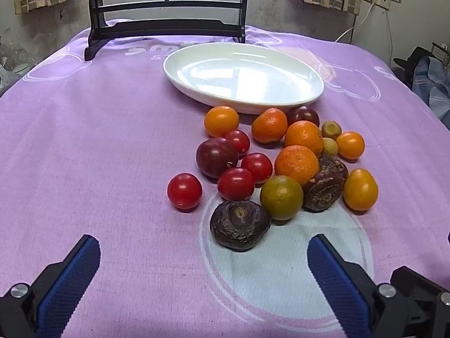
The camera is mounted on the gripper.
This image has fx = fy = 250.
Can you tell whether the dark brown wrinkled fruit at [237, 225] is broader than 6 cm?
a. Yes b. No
b.
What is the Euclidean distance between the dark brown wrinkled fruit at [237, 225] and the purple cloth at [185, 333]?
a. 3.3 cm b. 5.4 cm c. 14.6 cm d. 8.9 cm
d.
